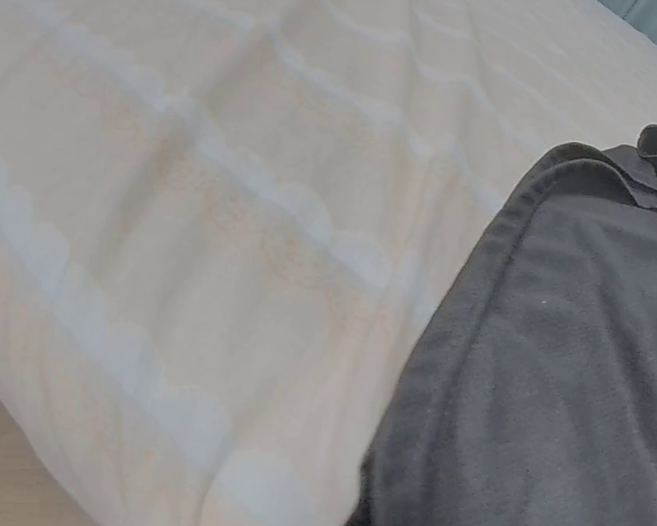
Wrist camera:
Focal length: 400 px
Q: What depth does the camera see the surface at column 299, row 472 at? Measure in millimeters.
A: 95 millimeters
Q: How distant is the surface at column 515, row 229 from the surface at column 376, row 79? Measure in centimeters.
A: 12.0 centimeters
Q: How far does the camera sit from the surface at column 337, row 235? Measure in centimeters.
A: 14.5 centimeters
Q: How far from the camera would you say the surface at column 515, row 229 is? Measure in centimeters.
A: 15.3 centimeters
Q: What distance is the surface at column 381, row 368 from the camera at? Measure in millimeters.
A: 114 millimeters
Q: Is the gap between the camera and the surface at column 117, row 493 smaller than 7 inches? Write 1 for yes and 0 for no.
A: 1
